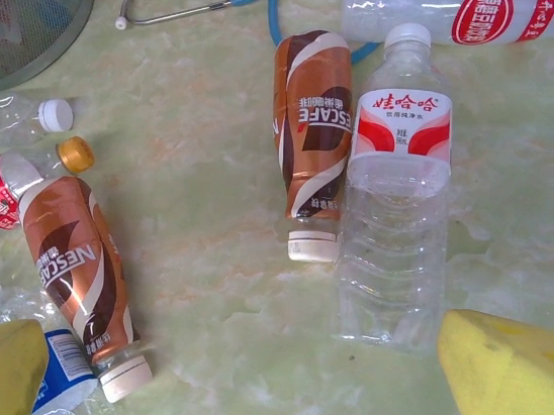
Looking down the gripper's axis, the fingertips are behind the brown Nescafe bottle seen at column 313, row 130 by 7.3 inches.
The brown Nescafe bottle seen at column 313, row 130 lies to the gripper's right.
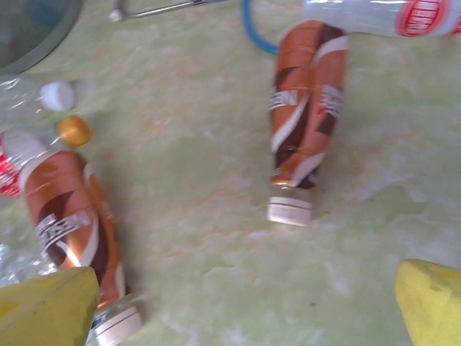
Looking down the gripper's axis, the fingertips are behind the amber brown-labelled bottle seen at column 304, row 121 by 6.0 inches.
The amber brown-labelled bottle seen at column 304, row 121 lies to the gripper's right.
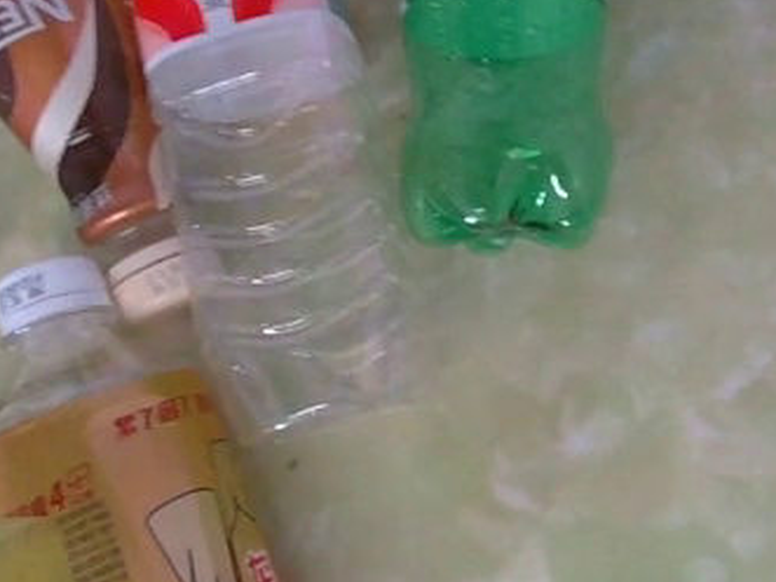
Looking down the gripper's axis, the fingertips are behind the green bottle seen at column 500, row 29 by 6.9 inches.
